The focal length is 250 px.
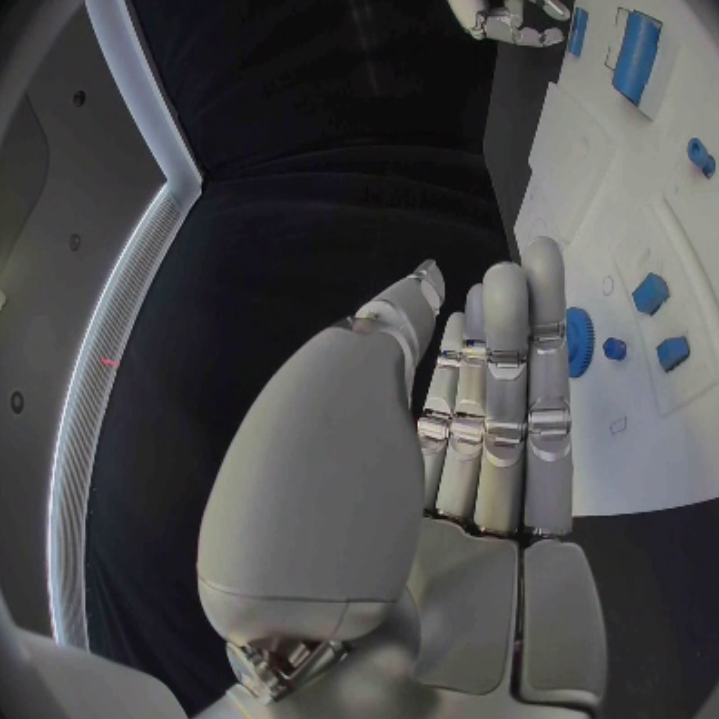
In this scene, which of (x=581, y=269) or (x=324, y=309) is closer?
(x=581, y=269)

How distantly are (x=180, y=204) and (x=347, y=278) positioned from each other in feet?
4.486

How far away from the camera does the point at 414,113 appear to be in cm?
82.9

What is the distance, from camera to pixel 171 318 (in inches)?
37.36

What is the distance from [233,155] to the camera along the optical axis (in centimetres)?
123.5

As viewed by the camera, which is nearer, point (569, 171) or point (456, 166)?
point (569, 171)

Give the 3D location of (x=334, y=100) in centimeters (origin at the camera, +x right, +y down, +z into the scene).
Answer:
(-13.6, -93.5, 89.3)

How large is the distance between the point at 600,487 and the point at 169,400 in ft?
3.748

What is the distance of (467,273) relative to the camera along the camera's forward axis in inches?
25.78

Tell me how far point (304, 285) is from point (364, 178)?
0.464 meters

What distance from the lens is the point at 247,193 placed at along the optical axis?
112.9cm

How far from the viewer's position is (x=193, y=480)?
661 millimetres

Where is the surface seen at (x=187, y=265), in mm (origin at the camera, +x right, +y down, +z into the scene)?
(-866, -376, 1054)

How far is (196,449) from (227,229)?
2.671ft

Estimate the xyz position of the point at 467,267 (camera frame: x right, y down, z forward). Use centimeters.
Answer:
(31.2, -22.0, 66.1)

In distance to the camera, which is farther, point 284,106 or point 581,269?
point 284,106

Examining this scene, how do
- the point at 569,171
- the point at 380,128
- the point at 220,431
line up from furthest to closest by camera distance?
1. the point at 380,128
2. the point at 220,431
3. the point at 569,171

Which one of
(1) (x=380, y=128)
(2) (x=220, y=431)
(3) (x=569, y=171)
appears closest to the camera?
(3) (x=569, y=171)

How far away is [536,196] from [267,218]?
39.71 inches

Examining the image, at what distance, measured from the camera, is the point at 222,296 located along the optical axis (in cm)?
88.0

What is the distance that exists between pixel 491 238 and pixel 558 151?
0.524m

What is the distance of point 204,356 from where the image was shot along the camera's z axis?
80.1 cm

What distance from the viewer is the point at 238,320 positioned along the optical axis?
2.652ft
